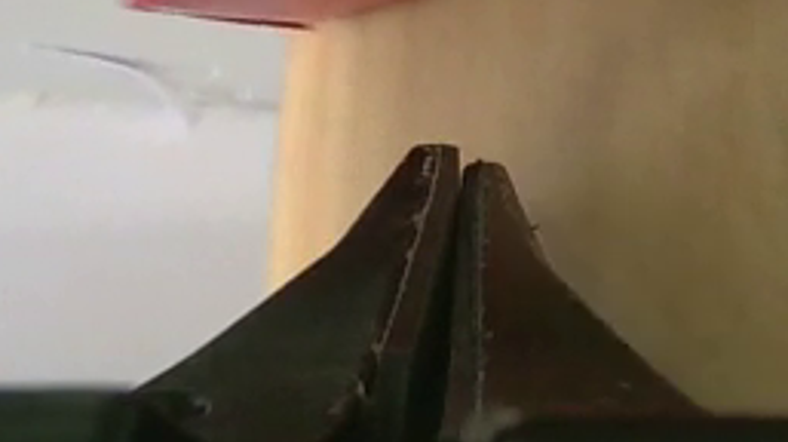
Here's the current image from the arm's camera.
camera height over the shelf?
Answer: approximately 8.7 cm
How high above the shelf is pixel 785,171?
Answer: approximately 0.0 cm
